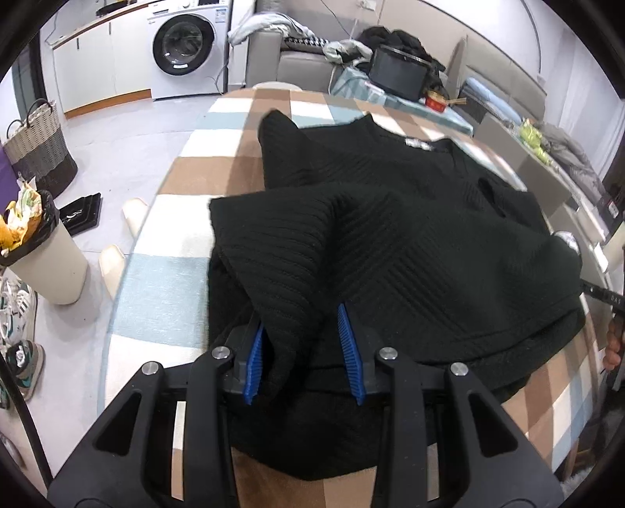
Of the surface at (298, 226) and the surface at (439, 167), which is a longer way from the camera? The surface at (439, 167).
Say the depth of the surface at (273, 68). A rough figure will do. Say it as you would aloud. One hundred twenty-eight centimetres.
farther from camera: the surface at (199, 190) than the surface at (146, 295)? Yes.
From the camera's point of view, which is nearer: the surface at (177, 246) or the surface at (159, 79)? The surface at (177, 246).
Based on this photo, what's the distance between the surface at (298, 226) and the surface at (273, 68)? A rough figure will do. Say it as you would aloud. One hundred sixty-seven centimetres.
In three-dimensional space, how far apart are the surface at (177, 246) and the surface at (146, 295)? A rough figure will do. Say it as you would aloud. Five centimetres.
